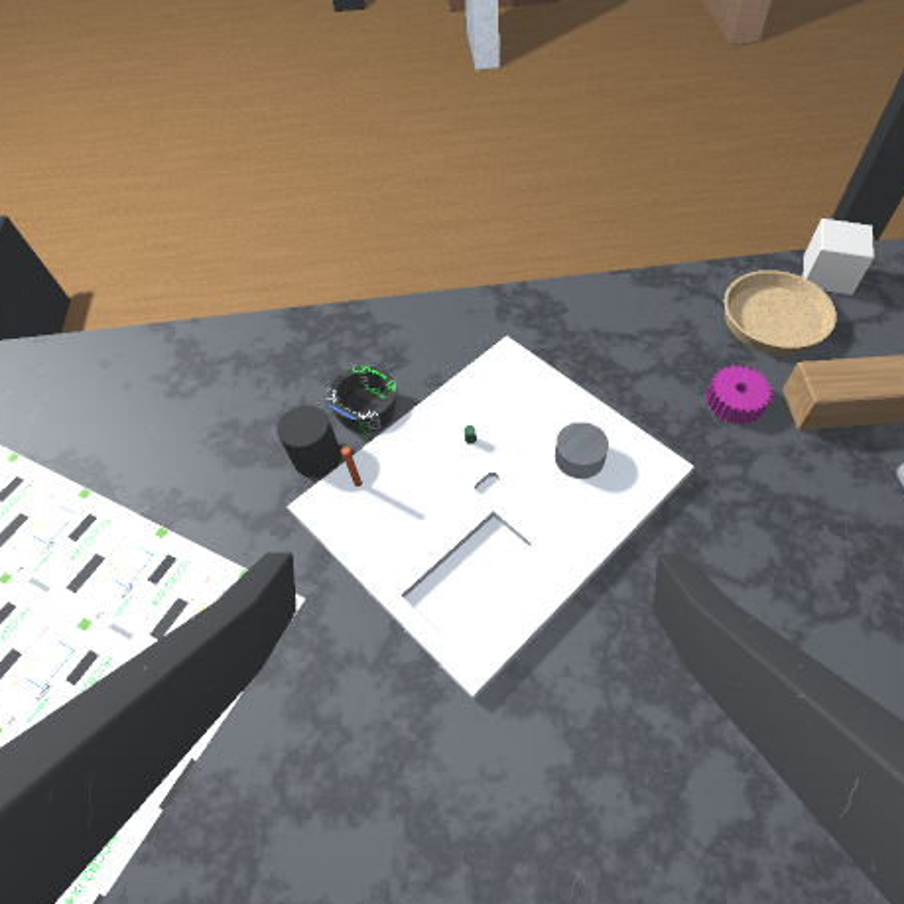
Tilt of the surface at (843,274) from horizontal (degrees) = 90 degrees
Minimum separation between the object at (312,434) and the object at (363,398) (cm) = 1 centimeter
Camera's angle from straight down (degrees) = 34 degrees
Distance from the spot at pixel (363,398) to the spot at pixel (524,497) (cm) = 12 centimeters
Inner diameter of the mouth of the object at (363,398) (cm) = 3 centimeters
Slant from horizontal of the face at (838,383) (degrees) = 0 degrees
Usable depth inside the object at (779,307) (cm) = 1 centimeter
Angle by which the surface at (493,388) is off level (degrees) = 0 degrees
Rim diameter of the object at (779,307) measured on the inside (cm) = 7 centimeters
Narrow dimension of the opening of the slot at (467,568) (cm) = 3 centimeters
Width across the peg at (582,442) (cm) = 3 centimeters
